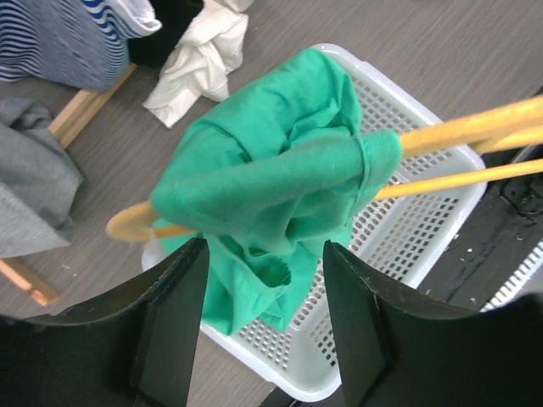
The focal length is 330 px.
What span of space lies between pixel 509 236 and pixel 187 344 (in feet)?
1.729

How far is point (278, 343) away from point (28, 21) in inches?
17.92

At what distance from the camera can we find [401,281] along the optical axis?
1.237 ft

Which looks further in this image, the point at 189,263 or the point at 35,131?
the point at 35,131

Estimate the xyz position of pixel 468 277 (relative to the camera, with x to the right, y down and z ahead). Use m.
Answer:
(0.284, 0.105, 0.477)

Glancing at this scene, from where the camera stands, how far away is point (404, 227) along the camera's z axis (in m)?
0.445

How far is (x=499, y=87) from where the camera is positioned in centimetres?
49.6

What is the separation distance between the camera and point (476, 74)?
495 mm

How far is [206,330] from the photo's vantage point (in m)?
0.362

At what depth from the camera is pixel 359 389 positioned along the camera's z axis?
0.297 feet

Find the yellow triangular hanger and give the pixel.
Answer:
(462, 128)

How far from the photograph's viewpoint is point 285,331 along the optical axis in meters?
0.444

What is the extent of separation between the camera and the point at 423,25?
49.6cm

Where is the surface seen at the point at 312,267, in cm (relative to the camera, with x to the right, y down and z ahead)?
(5.4, 8.4, 44.9)

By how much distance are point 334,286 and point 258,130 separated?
0.264 m

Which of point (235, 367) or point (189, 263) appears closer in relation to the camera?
point (189, 263)

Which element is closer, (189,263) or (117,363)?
(117,363)

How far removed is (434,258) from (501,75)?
32.8 centimetres
